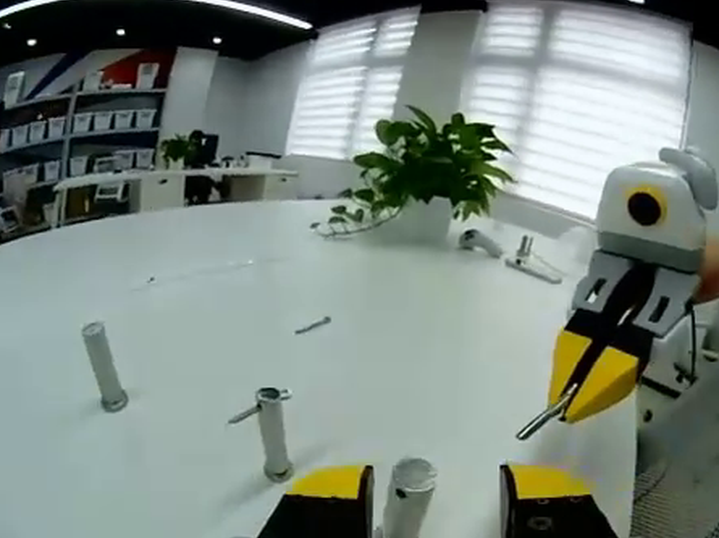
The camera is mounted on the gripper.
What's the range from the camera to the spot at (191, 312)? No need to be exact.

About 364 mm from the camera.

From where this photo was taken, how far away is the spot at (251, 388)? No need to be exact.

The camera is 258 mm from the spot at (251, 388).

Need depth of the spot at (579, 105) from the camera. No need to be exact.

The depth is 1839 mm.

What's the distance between the spot at (365, 28) and the spot at (251, 388)? No need to be exact.

It comes to 3966 mm.

closer one? the spot at (595, 378) / the spot at (290, 372)

The spot at (595, 378) is the nearer one.

